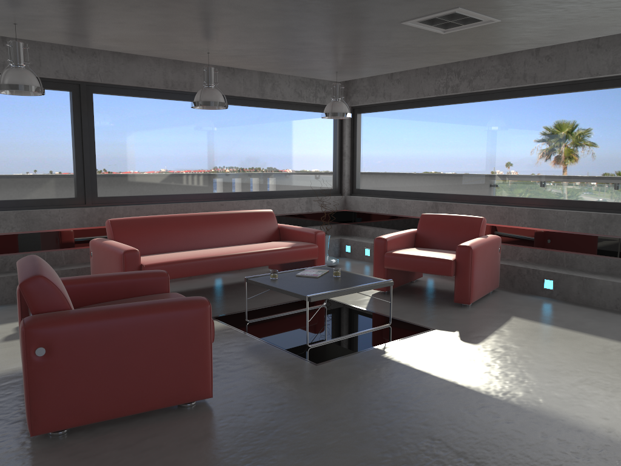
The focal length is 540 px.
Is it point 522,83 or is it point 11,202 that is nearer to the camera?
point 11,202

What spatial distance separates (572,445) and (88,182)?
5.77 metres

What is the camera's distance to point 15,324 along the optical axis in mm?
5009

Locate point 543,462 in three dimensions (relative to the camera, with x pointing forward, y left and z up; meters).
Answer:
(2.72, -1.18, -1.16)

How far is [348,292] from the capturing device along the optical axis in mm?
4608

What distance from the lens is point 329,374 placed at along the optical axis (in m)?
3.85

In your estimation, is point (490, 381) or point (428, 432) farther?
point (490, 381)

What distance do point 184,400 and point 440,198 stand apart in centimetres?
548

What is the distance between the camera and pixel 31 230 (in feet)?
20.1

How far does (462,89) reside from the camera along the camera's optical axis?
7232 millimetres

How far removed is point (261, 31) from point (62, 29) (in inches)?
67.5

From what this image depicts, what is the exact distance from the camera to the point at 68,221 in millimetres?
6377

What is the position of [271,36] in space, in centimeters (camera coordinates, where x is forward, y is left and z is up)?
(488, 36, 178)

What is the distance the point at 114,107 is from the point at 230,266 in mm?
2639

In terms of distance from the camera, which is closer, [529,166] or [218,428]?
[218,428]

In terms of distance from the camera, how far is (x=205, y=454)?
2.78 metres

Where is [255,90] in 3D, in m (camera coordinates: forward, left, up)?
(7.83, 0.80, 2.08)

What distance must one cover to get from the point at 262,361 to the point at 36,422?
1.65 metres

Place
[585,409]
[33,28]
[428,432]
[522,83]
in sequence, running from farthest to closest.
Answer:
[522,83], [33,28], [585,409], [428,432]

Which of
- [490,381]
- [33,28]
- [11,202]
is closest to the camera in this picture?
[490,381]

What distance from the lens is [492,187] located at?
7.21 m

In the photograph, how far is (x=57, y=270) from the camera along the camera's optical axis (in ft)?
19.9

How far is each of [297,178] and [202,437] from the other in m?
6.07
